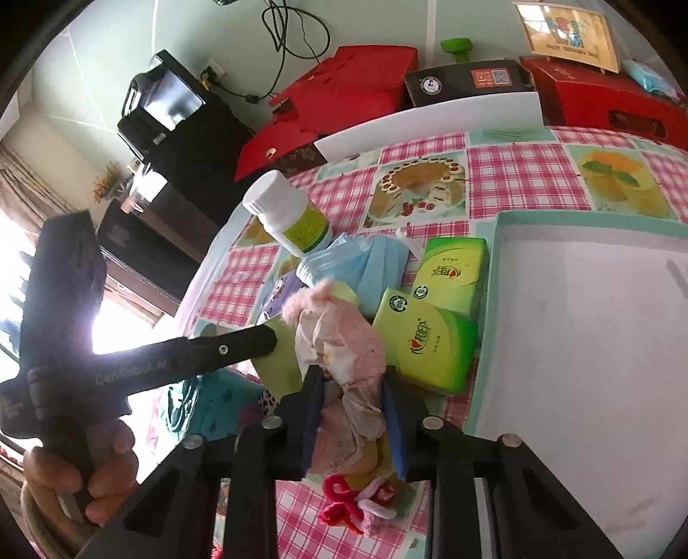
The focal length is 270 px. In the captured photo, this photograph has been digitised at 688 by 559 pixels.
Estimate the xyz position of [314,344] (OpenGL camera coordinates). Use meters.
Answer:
(-0.016, -0.019, -0.122)

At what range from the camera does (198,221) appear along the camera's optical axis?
2.753 ft

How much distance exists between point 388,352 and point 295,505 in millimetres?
150

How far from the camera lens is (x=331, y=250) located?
0.20 m

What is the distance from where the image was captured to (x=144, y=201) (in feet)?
2.28

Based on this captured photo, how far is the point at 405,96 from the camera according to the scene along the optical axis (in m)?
0.32

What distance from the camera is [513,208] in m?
0.19

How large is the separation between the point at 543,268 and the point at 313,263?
0.17m

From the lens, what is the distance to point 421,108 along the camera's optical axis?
307 millimetres

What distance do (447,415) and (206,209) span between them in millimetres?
730

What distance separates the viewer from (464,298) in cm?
15.7

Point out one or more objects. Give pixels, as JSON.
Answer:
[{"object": "pale tray", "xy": [581, 344]}]

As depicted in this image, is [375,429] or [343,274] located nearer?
[375,429]

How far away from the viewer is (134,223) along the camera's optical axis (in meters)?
0.52

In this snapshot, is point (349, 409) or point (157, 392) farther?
point (157, 392)

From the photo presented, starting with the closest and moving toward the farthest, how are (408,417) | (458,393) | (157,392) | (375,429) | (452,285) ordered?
(408,417) → (375,429) → (458,393) → (452,285) → (157,392)

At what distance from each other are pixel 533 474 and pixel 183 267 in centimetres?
84.2

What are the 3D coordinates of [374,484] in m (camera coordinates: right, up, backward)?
(0.015, -0.107, -0.129)
